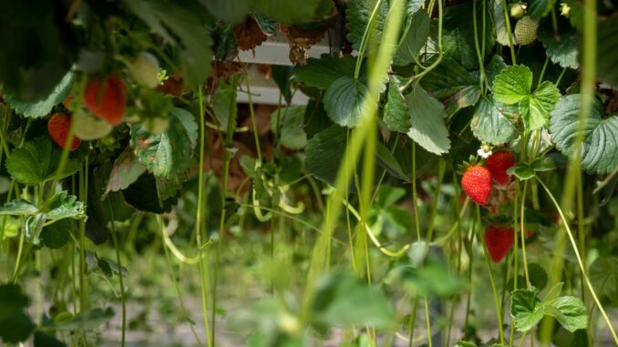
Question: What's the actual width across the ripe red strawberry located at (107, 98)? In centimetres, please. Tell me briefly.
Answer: I'd say 3.4 centimetres.

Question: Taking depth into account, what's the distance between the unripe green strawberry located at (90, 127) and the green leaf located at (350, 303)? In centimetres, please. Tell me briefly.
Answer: The distance is about 32.3 centimetres.

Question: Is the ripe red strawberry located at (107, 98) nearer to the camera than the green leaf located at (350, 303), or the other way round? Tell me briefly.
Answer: Looks like the green leaf.

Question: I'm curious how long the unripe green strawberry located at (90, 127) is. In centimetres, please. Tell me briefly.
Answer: Probably 3.2 centimetres.

